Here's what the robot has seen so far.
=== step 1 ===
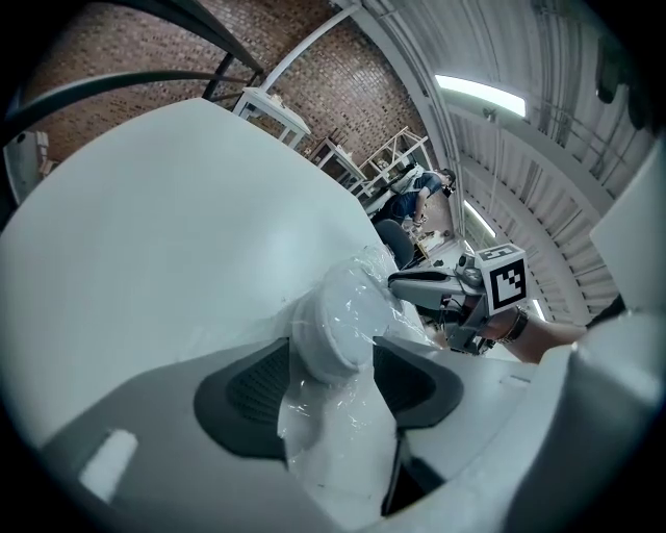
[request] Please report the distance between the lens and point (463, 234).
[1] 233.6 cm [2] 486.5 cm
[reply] [2] 486.5 cm
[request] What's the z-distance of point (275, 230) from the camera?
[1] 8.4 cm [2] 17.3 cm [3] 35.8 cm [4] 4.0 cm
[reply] [2] 17.3 cm
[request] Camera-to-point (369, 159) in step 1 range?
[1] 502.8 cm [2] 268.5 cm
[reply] [2] 268.5 cm
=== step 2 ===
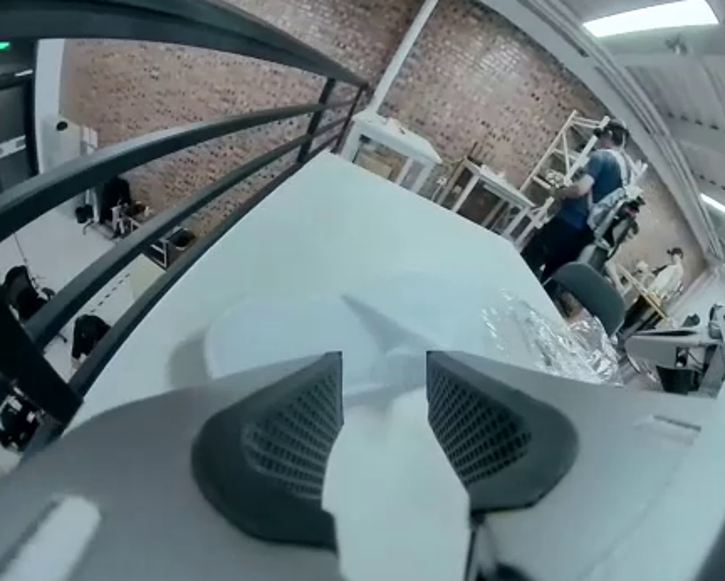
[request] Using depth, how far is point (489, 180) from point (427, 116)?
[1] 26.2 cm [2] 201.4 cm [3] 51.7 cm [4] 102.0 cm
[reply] [4] 102.0 cm
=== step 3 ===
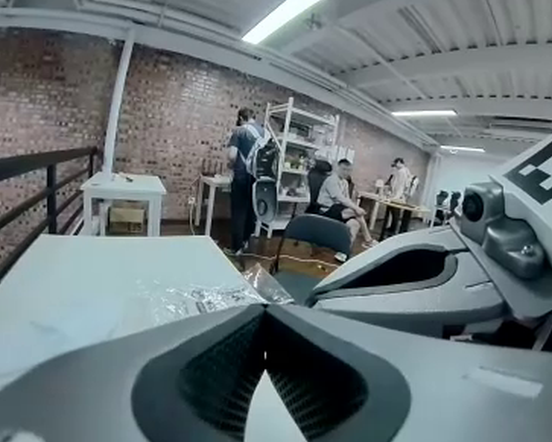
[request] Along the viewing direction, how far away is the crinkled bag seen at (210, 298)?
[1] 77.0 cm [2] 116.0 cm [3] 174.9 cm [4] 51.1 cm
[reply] [4] 51.1 cm
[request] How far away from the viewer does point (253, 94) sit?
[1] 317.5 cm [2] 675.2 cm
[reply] [1] 317.5 cm
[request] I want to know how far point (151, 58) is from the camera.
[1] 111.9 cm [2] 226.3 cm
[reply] [2] 226.3 cm
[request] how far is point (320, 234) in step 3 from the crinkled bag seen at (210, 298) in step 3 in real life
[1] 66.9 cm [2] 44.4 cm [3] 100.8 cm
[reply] [3] 100.8 cm
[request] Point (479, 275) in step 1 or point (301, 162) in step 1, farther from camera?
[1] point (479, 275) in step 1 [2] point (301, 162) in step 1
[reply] [2] point (301, 162) in step 1
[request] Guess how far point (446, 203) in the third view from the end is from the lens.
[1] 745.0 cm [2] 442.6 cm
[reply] [2] 442.6 cm
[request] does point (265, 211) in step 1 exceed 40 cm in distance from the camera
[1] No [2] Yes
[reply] [1] No
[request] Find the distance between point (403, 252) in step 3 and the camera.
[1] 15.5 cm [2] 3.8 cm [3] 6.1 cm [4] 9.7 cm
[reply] [1] 15.5 cm
